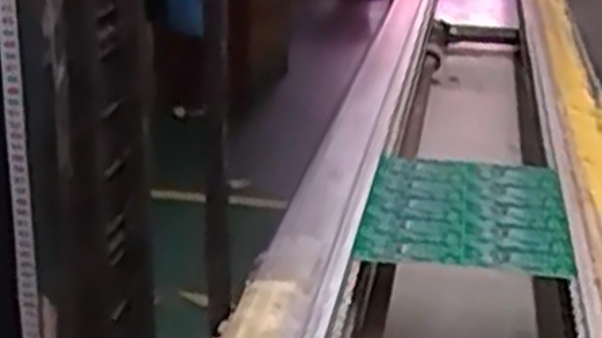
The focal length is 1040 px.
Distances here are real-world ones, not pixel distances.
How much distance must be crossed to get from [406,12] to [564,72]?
58.1cm

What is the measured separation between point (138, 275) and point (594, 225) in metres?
0.82

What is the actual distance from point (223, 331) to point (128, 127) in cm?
88.3

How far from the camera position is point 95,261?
3.774ft

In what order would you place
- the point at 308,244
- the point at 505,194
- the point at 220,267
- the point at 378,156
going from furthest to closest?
the point at 220,267
the point at 378,156
the point at 505,194
the point at 308,244

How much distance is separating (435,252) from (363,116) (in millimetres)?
251

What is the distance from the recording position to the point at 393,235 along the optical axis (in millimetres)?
653

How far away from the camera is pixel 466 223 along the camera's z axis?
26.67 inches

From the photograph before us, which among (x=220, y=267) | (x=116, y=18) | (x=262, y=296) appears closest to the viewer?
(x=262, y=296)

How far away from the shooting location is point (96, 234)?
115.5cm

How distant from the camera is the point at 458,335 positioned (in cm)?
74.8

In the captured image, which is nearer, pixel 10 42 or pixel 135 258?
pixel 10 42

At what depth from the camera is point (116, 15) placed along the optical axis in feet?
4.28

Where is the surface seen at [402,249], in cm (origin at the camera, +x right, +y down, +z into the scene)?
(6.2, 4.9, 63.4)

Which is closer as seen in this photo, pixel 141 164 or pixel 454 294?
pixel 454 294

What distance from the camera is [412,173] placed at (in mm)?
774

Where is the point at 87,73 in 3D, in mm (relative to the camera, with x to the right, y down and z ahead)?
(-227, -101, 1110)

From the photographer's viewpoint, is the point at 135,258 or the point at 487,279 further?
the point at 135,258

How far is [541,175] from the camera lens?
0.77 meters

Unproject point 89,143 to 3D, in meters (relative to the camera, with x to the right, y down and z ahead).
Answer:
(-0.231, -0.027, 1.143)

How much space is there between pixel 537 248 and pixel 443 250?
0.191ft

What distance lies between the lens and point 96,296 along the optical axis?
45.04 inches

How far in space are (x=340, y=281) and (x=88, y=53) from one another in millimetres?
598
